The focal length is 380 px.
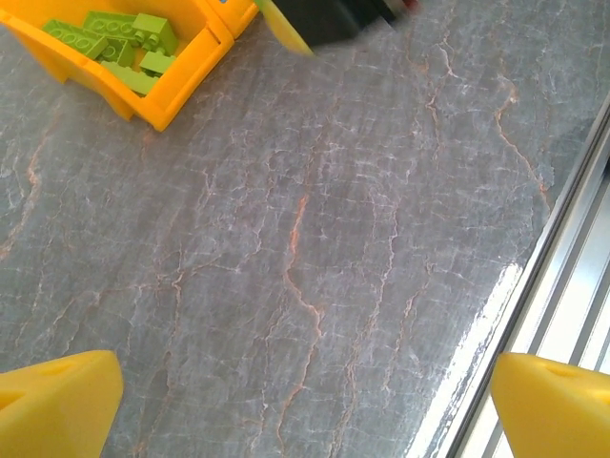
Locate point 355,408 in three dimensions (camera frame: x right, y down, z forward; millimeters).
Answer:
(41, 135, 282)

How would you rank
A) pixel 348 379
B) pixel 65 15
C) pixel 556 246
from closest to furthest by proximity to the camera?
1. pixel 348 379
2. pixel 556 246
3. pixel 65 15

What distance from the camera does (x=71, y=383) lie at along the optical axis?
0.247 ft

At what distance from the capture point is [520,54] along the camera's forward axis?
0.383m

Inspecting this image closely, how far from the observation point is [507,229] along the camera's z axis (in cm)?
32.3

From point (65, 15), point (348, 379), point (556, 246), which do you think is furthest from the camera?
point (65, 15)

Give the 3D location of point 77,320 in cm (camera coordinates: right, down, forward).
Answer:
(-18.6, 7.5, 31.0)

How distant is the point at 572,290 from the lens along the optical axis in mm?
305

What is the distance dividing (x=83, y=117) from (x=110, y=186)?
87 millimetres

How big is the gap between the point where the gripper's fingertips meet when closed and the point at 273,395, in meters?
0.215

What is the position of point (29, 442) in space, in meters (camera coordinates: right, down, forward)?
(-0.047, 0.037, 0.065)

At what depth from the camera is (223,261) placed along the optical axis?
322 millimetres

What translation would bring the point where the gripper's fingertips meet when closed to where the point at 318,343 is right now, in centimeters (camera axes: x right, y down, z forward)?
(1.3, 5.5, 20.5)

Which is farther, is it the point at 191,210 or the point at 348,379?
the point at 191,210

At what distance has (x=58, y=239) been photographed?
1.094 feet

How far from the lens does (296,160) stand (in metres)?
0.351

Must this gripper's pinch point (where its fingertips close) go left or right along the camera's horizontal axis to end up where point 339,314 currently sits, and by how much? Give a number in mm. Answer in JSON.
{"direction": "right", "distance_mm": 31}

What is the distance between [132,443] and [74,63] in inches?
11.83

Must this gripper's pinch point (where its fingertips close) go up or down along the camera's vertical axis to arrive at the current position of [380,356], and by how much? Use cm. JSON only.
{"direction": "down", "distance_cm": 6.4}

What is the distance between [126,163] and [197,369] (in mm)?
203

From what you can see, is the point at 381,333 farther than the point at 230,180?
No

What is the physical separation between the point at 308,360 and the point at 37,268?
24.8cm

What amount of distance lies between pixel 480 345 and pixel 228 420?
204 millimetres

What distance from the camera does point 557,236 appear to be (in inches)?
12.60

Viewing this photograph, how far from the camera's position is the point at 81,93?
1.262ft

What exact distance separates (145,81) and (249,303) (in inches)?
8.86
